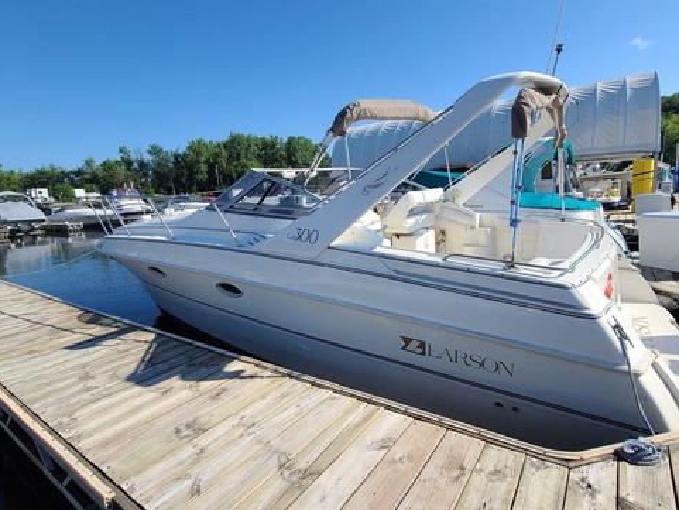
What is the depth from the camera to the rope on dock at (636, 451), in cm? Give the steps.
Opposite edges: (614, 451), (664, 451)
Real size across the view ≈ 27.6 cm
Apparent size = 664 - 614 = 50 px
Focal length ≈ 430 px
Distance = focal length * real size / apparent size = 430 * 27.6 / 50 = 237.4 cm
